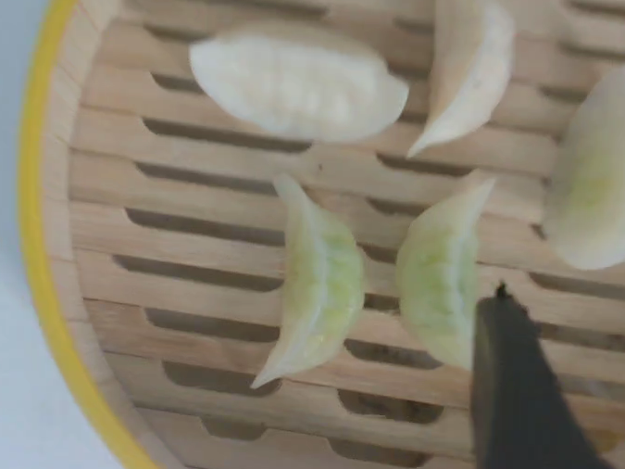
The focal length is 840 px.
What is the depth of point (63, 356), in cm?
21.5
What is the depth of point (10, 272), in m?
0.278
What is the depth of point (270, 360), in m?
0.244
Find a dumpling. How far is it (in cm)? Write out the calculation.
Pixel: (298, 79)
Opposite edges: (192, 46), (399, 115)
Span in pixels = sqrt((399 - 192)^2 + (115 - 46)^2) = 218 px
Physical span ≈ 6.2 cm
Depth = focal length * physical span / span in pixels = 840 * 6.2 / 218 = 23.9 cm
